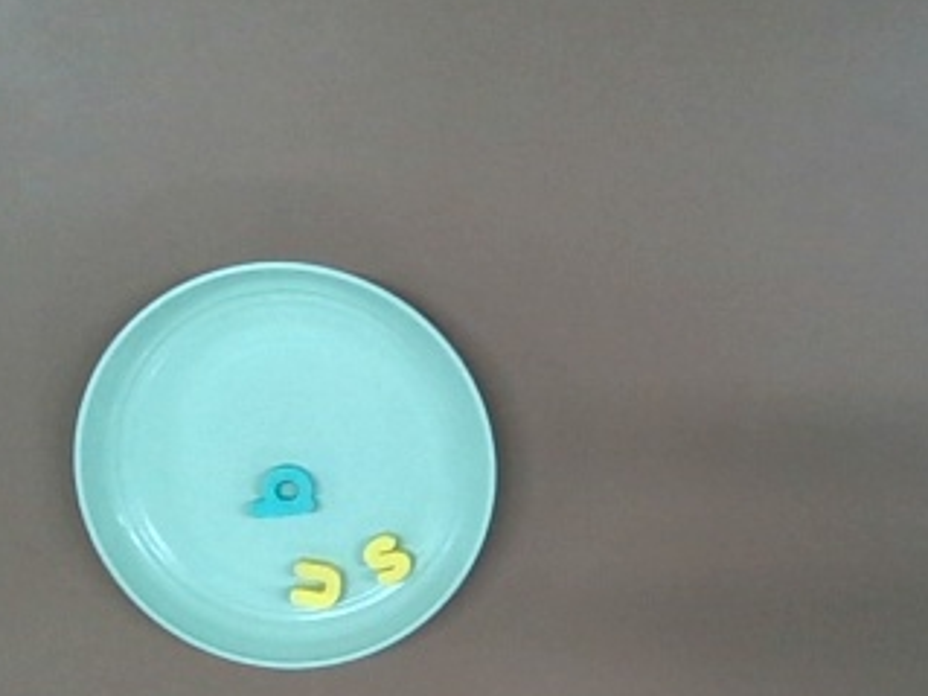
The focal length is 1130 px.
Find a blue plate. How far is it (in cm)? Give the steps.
Location: (283, 444)
Edges: (136, 317), (432, 613)
Apparent size = √((432 - 136)² + (613 - 317)²) = 419 px
Actual size ≈ 19.9 cm
Distance from the camera = focal length × actual size / apparent size = 1130 × 19.9 / 419 = 53.7 cm
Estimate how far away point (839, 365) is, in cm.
55.7
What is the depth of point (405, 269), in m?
0.536
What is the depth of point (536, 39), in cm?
51.1
